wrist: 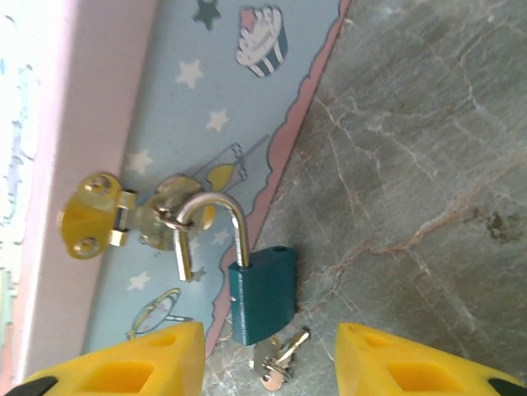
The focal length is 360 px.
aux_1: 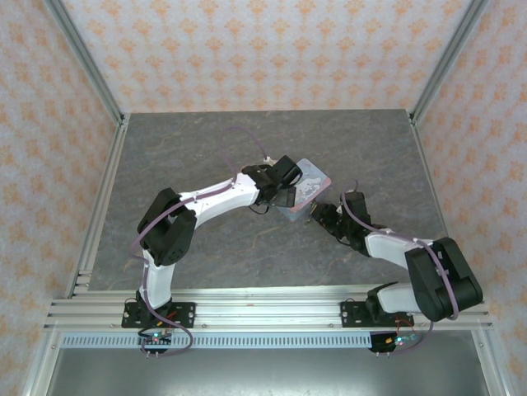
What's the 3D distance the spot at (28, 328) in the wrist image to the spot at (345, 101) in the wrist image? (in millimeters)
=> 104
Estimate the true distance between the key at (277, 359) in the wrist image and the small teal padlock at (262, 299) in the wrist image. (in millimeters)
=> 33
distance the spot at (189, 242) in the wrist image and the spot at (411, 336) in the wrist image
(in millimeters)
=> 65
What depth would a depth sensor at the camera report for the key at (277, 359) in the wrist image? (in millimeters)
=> 130
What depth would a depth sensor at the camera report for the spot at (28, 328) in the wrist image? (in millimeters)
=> 87
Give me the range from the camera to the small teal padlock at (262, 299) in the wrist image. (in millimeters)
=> 113
